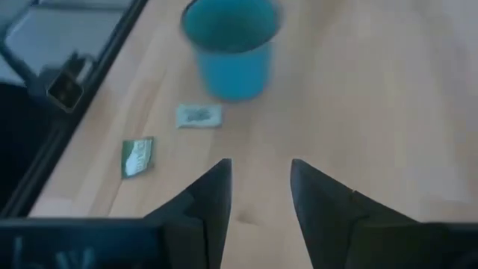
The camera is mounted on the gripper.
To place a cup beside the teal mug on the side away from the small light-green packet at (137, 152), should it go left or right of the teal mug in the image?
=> right
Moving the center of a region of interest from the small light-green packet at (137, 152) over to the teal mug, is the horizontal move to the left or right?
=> right
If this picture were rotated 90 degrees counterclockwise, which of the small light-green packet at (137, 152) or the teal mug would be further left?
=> the teal mug
